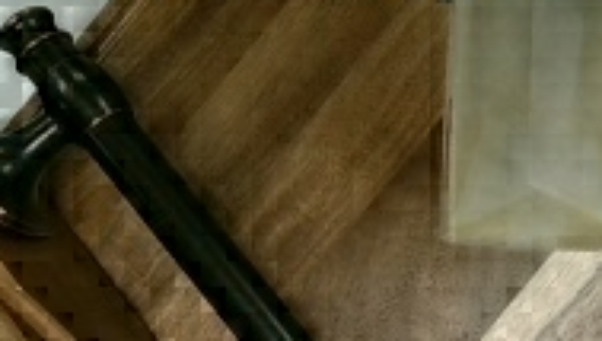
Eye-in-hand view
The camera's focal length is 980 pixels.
Input: Which has more distance from the camera: pixel <81, 122> or pixel <49, 189>?
Output: pixel <49, 189>
Input: Which has more distance from the camera: pixel <364, 205> or pixel <227, 275>?
Output: pixel <364, 205>
Input: depth from camera for pixel <179, 288>
Report lengths in centimetres.
Output: 43.5 cm
Input: What is the distance between the camera and pixel <265, 17> (centimetres)?
Output: 44.5 cm
Input: Kindly provide the distance between pixel <390, 313> and pixel <179, 288>. Report lengths in centimetres.
Output: 9.3 cm
